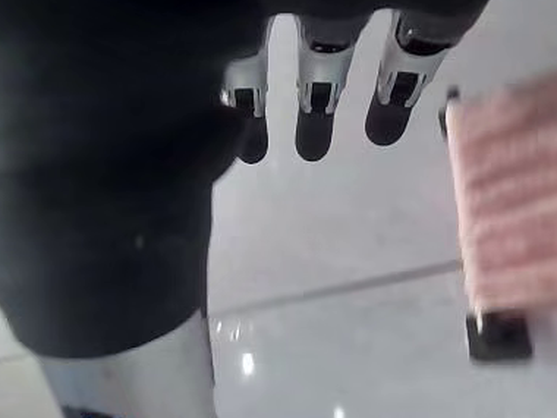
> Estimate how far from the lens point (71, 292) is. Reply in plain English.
From the viewpoint of this photo, point (71, 292) is 0.061m away.
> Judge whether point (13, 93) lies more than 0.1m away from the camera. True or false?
False
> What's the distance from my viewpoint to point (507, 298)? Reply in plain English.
Point (507, 298) appears at a camera distance of 0.454m.
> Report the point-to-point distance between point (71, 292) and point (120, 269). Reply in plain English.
The distance from point (71, 292) to point (120, 269) is 0.009m.
